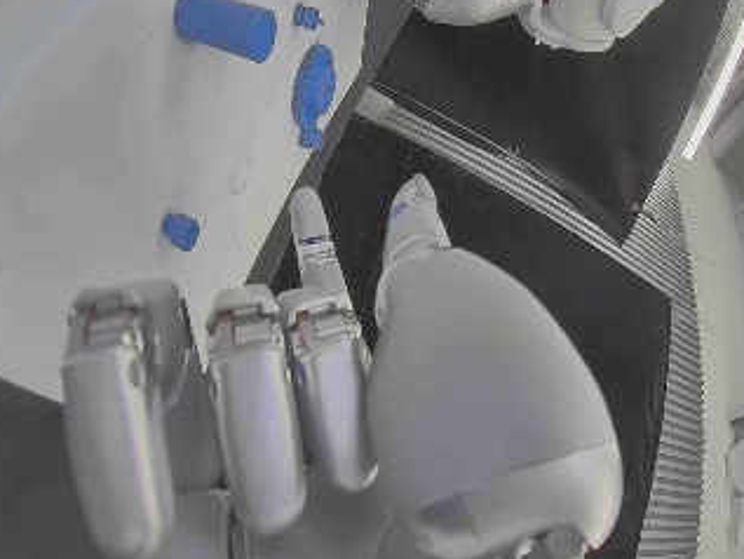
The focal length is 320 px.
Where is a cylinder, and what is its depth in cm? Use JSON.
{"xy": [245, 29], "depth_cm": 9.3}
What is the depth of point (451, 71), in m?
1.069
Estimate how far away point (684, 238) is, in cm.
148.7
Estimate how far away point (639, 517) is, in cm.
84.6
